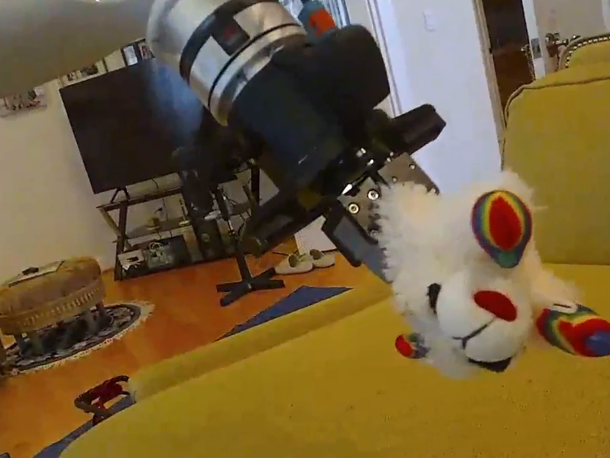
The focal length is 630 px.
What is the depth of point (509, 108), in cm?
99.9
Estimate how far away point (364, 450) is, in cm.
46.5
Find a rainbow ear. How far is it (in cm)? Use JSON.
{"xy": [502, 225], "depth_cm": 23.7}
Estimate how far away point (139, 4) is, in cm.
35.3
